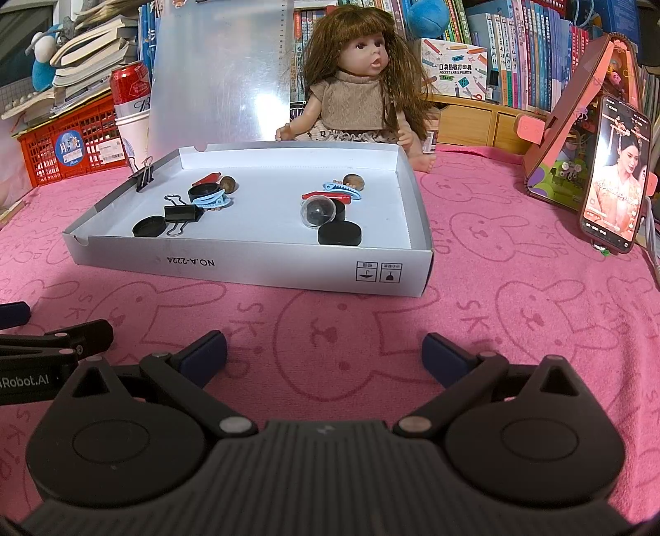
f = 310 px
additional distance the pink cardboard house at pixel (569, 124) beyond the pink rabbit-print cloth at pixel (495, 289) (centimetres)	5.3
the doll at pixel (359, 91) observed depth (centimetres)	36.1
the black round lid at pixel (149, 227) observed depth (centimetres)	25.0
